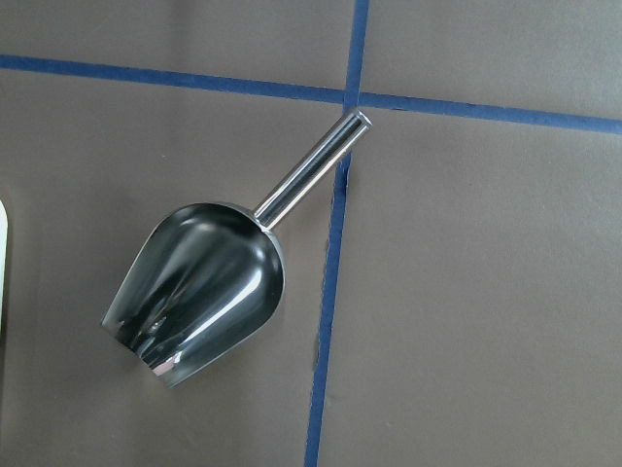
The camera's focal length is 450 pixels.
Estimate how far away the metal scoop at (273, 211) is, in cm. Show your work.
Physical span ~ 23.4 cm
Edge pixels: (134, 351), (367, 118)
Apparent span = sqrt((367 - 134)**2 + (351 - 118)**2) = 330 px
Distance = focal length * physical span / apparent span = 450 * 23.4 / 330 = 31.9 cm
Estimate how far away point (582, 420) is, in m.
0.35
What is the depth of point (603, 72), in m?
0.33
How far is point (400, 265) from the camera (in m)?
0.34
